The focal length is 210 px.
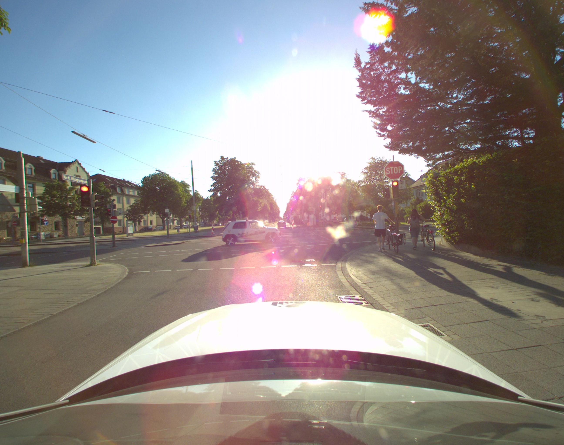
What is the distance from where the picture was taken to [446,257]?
6436 millimetres

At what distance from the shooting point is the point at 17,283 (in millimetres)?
5516

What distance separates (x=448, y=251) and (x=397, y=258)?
6.61ft

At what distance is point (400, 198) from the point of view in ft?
104

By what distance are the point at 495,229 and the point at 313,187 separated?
105 ft

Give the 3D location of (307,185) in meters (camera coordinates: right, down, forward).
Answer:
(4.54, -7.53, 45.32)

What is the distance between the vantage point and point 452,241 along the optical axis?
7.82 m

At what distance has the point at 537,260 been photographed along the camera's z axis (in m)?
5.03

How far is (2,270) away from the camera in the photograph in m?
8.19

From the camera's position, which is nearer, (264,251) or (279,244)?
(264,251)

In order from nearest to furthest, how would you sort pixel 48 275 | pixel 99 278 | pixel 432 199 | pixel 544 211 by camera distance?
pixel 544 211 < pixel 99 278 < pixel 48 275 < pixel 432 199

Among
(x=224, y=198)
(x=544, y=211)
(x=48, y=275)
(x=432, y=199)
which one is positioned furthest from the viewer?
(x=224, y=198)

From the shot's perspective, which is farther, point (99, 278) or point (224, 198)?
point (224, 198)

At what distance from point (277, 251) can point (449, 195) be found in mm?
7124

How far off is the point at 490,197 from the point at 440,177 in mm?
2338

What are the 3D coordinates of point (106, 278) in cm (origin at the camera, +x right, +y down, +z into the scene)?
(-510, 162, 601)

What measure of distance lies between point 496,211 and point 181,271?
9.34 metres

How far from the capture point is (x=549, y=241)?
187 inches

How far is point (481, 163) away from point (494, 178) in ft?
1.91

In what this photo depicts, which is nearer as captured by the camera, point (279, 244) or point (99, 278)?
point (99, 278)

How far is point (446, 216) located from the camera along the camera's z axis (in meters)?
7.70

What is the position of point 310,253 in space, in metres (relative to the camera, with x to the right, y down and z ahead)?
(1.10, 1.43, 9.33)

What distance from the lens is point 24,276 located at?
641cm
